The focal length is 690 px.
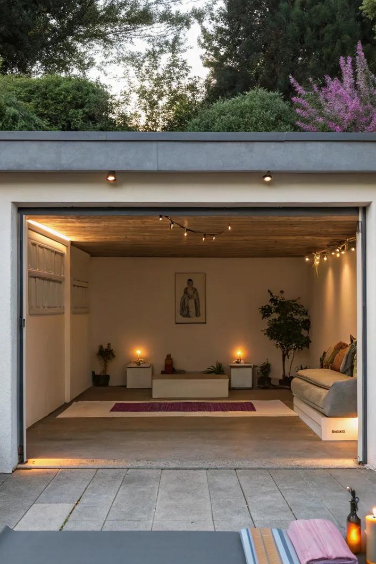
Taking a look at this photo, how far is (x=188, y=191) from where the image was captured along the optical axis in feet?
19.8

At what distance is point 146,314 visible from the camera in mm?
13087

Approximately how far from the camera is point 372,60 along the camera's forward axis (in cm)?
1573

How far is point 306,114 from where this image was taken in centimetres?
1064

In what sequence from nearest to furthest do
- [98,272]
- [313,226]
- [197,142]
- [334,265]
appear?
[197,142]
[313,226]
[334,265]
[98,272]

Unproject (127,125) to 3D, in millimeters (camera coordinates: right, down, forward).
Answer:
(-1277, -3324, 14579)

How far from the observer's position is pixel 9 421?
591 cm

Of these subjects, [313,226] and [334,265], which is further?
[334,265]

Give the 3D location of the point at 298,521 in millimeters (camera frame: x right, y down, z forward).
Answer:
(659, 1433, 4111)

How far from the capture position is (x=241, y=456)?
6.48 metres

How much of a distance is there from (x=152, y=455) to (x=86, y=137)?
9.91 feet

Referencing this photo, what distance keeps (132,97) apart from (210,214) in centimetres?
969

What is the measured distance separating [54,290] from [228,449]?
153 inches

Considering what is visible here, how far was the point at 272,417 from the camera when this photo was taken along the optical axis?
9022 mm

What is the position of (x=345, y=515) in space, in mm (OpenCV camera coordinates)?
(1057, 1566, 4608)

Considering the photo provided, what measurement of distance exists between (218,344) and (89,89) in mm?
5306

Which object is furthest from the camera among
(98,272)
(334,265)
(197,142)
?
(98,272)

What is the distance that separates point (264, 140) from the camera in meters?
5.78

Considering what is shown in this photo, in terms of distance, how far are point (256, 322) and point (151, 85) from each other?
6.09 m

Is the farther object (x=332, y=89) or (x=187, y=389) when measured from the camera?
(x=187, y=389)

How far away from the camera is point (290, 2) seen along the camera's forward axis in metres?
17.8

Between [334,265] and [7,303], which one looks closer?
[7,303]

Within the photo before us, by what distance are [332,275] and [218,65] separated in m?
8.31
